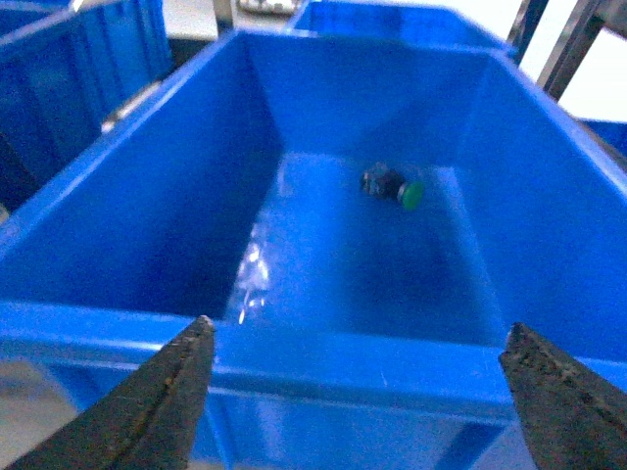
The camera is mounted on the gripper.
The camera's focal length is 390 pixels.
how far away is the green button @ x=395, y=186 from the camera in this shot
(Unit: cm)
49.9
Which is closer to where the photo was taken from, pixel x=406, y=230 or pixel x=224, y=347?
pixel x=224, y=347
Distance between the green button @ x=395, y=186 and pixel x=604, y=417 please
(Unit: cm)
44.6
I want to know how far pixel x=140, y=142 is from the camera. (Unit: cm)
27.8
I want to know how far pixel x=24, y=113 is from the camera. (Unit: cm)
43.3
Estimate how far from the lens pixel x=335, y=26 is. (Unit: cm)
87.0
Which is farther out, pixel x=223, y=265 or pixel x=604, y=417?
pixel x=223, y=265
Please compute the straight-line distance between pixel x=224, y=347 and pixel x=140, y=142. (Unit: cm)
19.8
